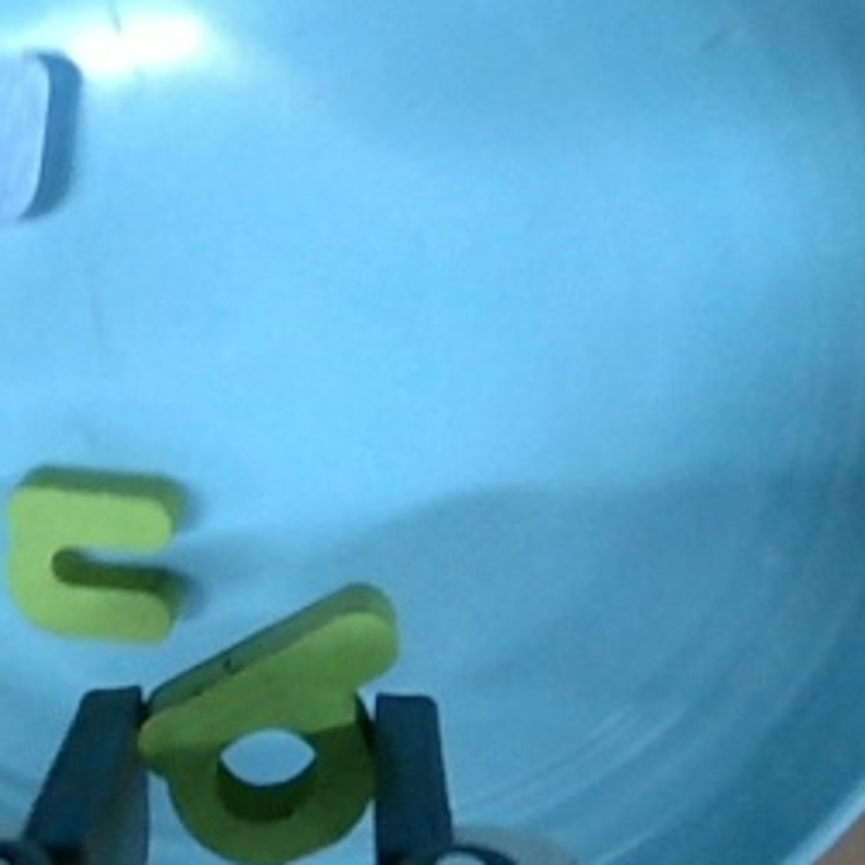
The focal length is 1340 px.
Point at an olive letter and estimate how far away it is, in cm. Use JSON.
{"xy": [301, 673], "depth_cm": 14.7}
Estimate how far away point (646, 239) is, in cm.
17.7
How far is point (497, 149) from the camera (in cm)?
17.6
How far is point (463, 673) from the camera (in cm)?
19.5
